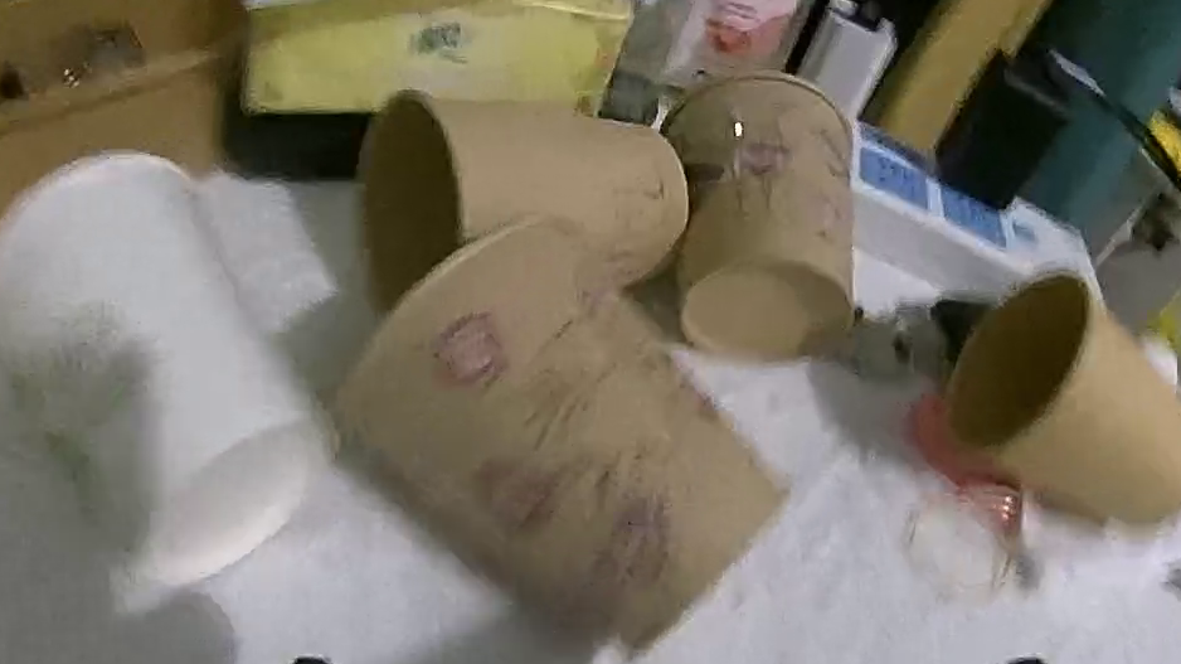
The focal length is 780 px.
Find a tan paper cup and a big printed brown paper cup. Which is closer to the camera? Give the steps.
Tan paper cup: pixel (516, 394), depth ≈ 15.9 cm
Big printed brown paper cup: pixel (432, 212), depth ≈ 21.9 cm
Depths: 15.9 < 21.9
Closer to the camera: tan paper cup
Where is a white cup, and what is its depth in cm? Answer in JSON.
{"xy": [110, 315], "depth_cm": 13.4}
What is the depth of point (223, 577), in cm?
16.7
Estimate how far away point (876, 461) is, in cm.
25.6
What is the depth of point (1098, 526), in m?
0.260
